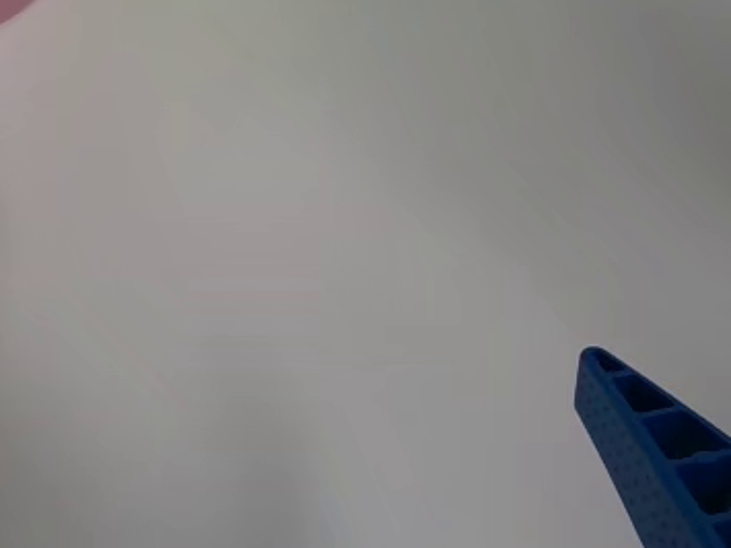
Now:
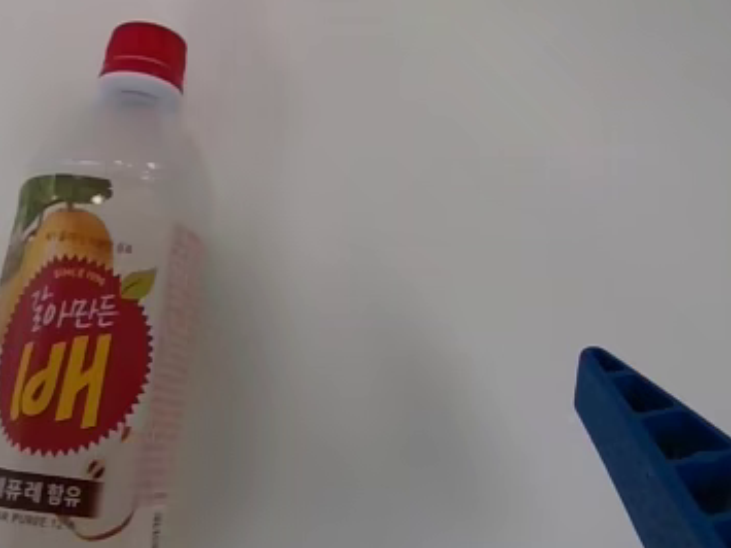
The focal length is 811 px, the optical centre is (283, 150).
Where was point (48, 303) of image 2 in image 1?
out of view
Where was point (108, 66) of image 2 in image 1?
out of view
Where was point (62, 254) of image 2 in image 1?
out of view
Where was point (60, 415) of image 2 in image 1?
out of view
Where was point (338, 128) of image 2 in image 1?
[46, 252]
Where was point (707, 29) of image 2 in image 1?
[388, 164]
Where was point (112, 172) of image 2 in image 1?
out of view
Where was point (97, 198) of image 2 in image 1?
out of view
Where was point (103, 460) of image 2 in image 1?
out of view
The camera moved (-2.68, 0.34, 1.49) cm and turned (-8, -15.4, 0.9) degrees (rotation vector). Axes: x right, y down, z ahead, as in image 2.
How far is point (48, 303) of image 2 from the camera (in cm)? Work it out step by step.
Match in image 1: out of view, so can't triangulate
Depth by eye ≈ 24.5 cm
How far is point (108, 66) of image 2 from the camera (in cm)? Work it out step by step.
Match in image 1: out of view, so can't triangulate
Depth by eye ≈ 30.2 cm
